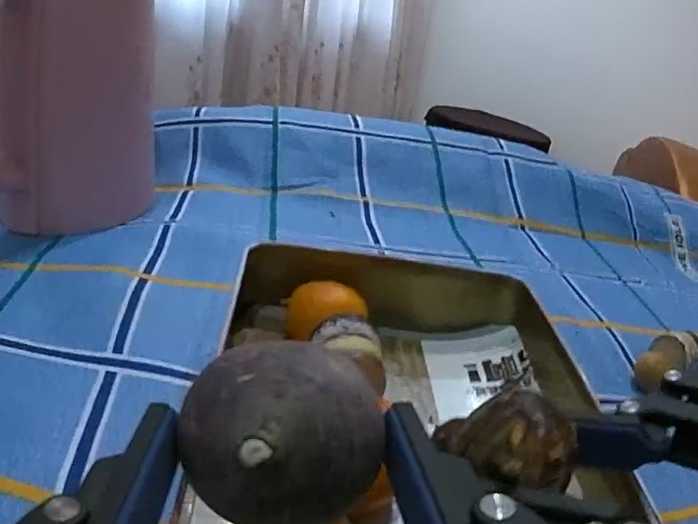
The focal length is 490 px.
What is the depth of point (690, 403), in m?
0.113
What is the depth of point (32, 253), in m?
0.298
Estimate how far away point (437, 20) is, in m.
2.232
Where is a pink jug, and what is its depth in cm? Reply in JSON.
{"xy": [57, 64], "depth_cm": 27.1}
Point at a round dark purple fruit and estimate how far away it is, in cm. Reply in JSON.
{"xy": [283, 437], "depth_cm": 9.5}
